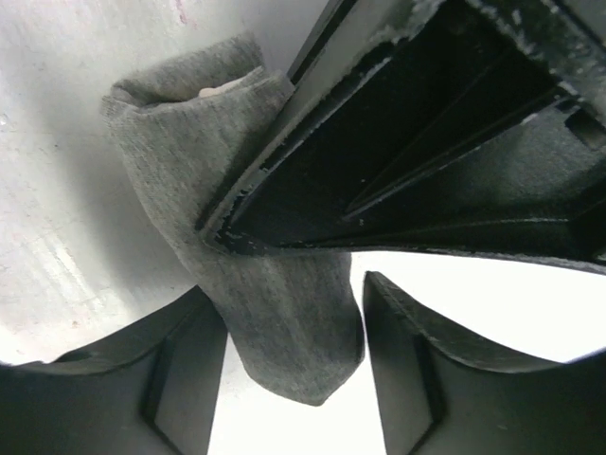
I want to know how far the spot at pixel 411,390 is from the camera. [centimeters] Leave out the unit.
8.5
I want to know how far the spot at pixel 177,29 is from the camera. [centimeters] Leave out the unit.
10.3
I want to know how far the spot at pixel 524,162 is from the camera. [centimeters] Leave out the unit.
7.1
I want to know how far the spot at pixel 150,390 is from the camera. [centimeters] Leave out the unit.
7.0
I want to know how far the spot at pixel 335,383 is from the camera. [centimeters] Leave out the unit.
12.6
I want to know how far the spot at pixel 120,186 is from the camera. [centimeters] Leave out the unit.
11.7
